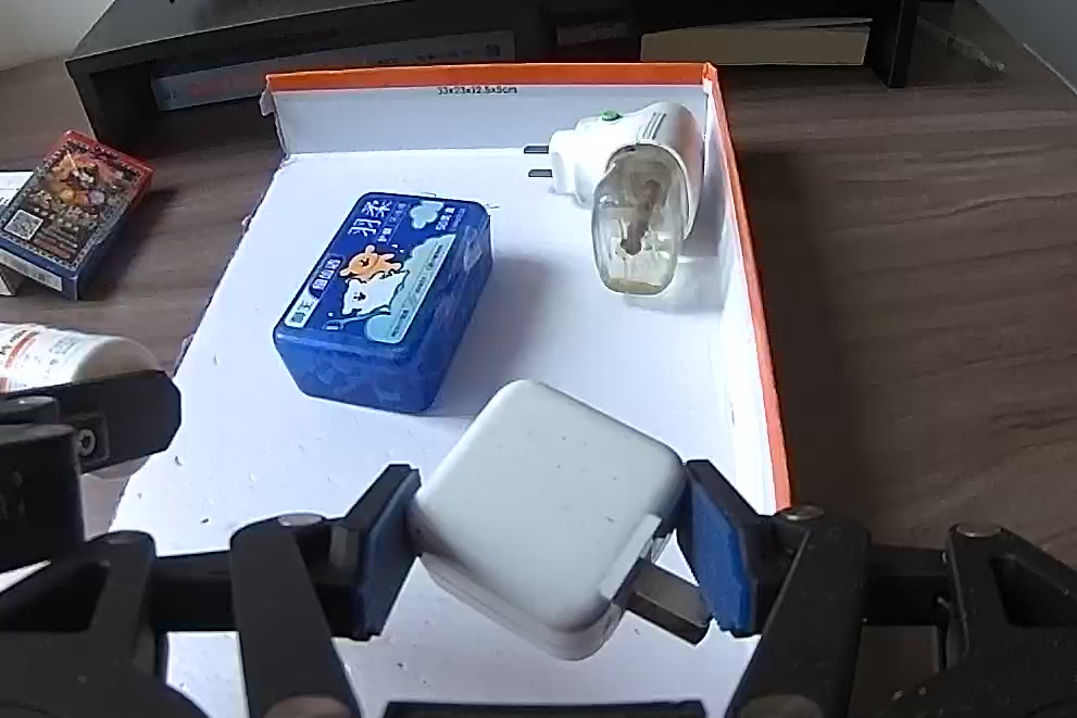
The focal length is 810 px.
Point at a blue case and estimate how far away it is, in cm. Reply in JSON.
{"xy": [378, 317], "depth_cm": 28.4}
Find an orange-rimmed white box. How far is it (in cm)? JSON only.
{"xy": [680, 362], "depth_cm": 30.4}
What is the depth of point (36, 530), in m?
0.096
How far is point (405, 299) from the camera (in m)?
0.291
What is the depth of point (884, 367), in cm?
30.0
